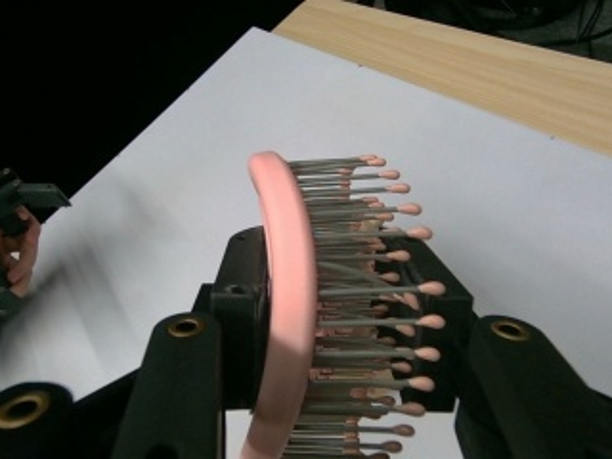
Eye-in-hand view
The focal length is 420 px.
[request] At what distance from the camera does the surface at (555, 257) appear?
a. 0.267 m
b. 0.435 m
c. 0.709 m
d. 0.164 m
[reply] a. 0.267 m
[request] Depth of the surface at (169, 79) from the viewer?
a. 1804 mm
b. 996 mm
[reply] b. 996 mm
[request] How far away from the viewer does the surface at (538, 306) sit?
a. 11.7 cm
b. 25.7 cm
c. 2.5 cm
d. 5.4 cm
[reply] b. 25.7 cm
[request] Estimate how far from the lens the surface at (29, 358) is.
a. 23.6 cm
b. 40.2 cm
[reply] b. 40.2 cm
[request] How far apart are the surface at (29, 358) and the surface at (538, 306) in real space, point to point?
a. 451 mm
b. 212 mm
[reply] a. 451 mm
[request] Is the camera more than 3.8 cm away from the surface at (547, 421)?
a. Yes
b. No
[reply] a. Yes
